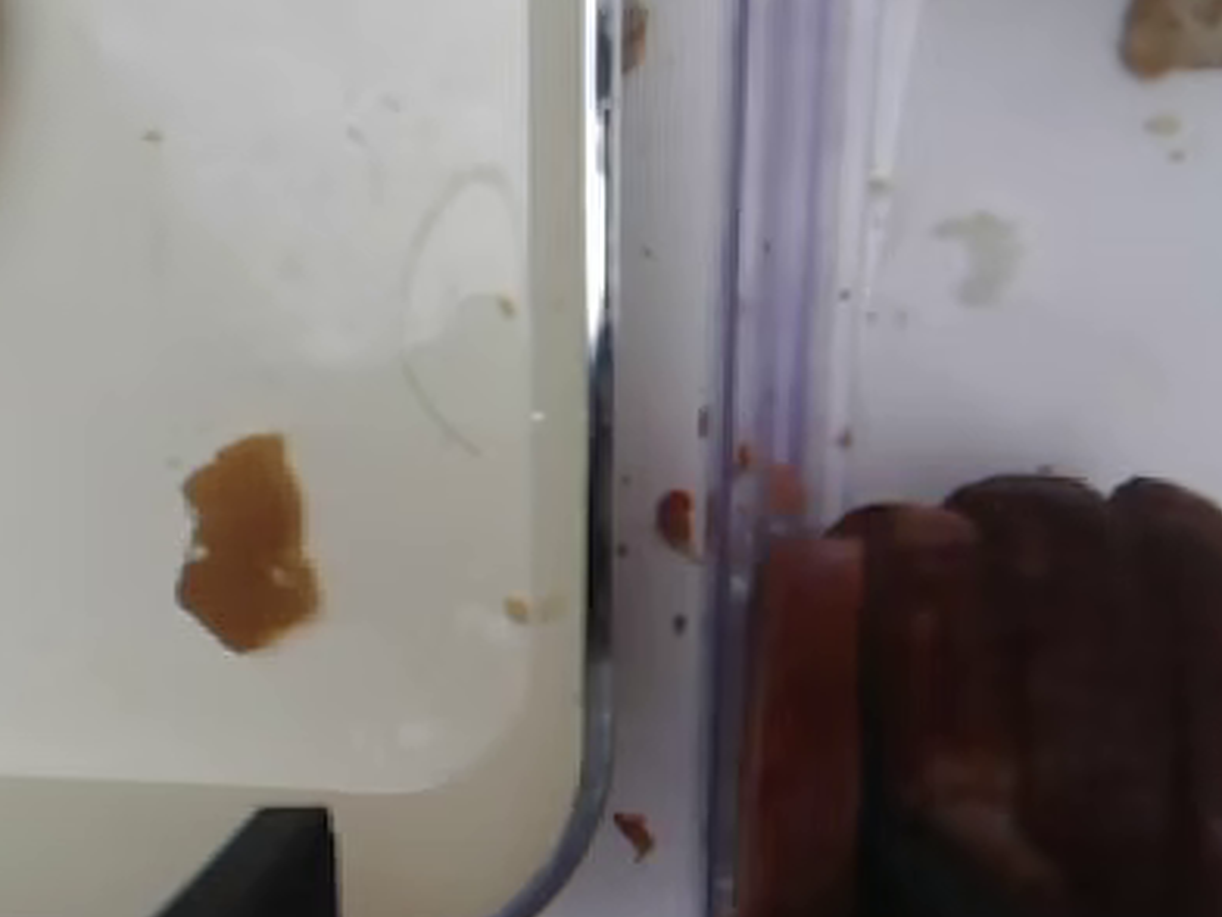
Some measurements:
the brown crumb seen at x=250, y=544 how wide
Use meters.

0.014 m

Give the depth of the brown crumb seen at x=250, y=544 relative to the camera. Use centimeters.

17.8 cm

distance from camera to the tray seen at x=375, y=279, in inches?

6.6 in

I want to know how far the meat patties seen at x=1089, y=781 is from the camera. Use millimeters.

122 mm

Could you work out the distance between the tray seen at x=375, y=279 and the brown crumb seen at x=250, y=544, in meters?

0.035 m

